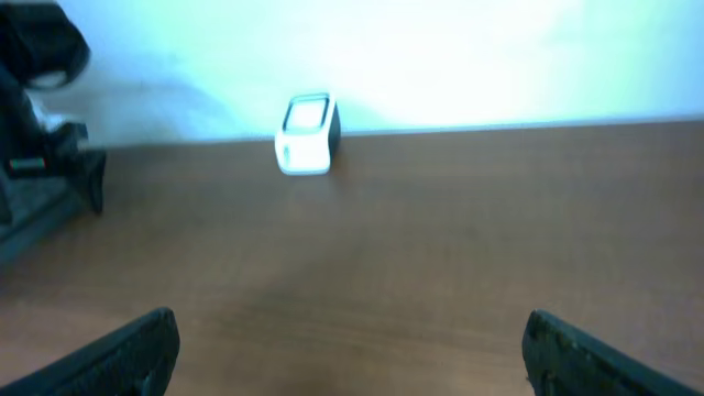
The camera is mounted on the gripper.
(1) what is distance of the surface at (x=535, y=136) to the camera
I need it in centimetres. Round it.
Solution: 56 centimetres
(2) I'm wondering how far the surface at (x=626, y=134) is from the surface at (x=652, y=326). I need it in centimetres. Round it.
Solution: 34 centimetres
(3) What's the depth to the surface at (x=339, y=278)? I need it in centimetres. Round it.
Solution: 39 centimetres
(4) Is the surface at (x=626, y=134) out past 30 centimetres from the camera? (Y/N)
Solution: Y
